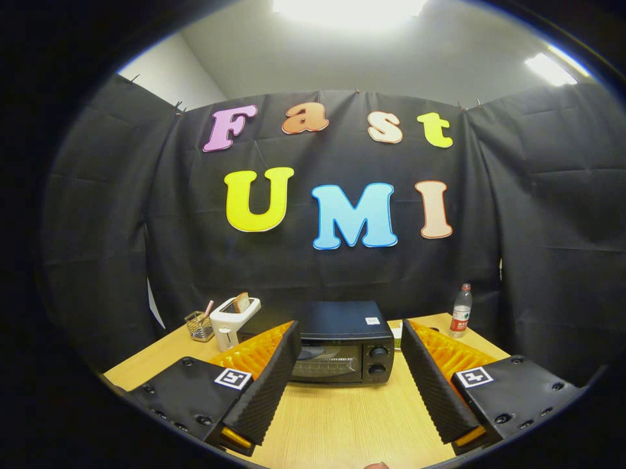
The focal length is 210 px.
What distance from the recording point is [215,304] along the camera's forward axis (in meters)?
0.878

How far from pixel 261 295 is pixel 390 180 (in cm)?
82.3

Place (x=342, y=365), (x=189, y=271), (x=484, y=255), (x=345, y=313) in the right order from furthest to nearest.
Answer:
(x=189, y=271), (x=484, y=255), (x=345, y=313), (x=342, y=365)

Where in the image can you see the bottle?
(462, 311)

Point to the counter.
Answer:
(349,417)

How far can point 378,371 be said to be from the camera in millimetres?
342

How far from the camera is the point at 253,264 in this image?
2.900 ft

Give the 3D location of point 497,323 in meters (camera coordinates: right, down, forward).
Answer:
(0.857, 0.508, 0.621)

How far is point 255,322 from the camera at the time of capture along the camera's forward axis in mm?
447

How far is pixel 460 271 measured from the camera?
0.816 m

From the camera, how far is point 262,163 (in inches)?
35.90

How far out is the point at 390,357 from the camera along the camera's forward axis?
347 mm

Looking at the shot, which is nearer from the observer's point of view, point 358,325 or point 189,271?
point 358,325

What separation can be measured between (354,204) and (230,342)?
759mm

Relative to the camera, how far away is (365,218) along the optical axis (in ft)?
2.863

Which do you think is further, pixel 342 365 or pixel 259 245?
pixel 259 245

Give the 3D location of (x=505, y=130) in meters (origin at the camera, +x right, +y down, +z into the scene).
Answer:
(0.893, -0.617, 0.559)

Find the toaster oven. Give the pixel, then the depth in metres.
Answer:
[341,342], 0.353 metres

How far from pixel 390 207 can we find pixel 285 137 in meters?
0.633

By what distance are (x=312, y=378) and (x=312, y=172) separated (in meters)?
0.864
